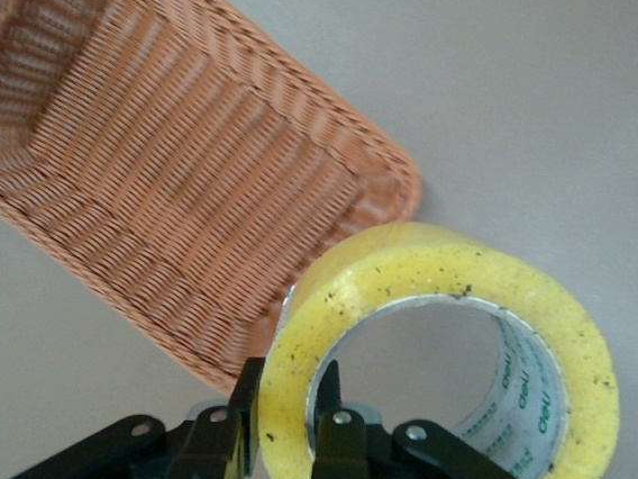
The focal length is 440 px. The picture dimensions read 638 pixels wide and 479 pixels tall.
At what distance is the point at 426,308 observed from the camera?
400 millimetres

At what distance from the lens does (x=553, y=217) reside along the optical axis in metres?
0.38

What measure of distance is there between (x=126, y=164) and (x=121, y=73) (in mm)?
80

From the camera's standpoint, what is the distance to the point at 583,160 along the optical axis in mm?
366

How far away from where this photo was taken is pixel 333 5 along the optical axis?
362mm

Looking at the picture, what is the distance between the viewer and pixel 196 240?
402 mm

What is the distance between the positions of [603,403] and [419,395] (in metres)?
0.31

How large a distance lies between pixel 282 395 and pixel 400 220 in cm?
21.2

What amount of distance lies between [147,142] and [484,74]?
11.77 inches

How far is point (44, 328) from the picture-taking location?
0.44 metres

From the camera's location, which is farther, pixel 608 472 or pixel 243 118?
pixel 608 472

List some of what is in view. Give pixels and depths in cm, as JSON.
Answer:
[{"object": "empty basket", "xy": [158, 186], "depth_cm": 39.7}, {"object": "tape", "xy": [404, 265], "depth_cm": 12.4}]

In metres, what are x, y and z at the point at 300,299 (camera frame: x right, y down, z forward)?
(-0.006, 0.019, 0.140)

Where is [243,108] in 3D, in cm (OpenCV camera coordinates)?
(-6.6, -11.4, 37.6)

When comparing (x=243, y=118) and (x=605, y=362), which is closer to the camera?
(x=605, y=362)

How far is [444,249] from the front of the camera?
0.404ft

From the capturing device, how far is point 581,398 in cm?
12.6

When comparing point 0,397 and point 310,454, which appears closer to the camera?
point 310,454
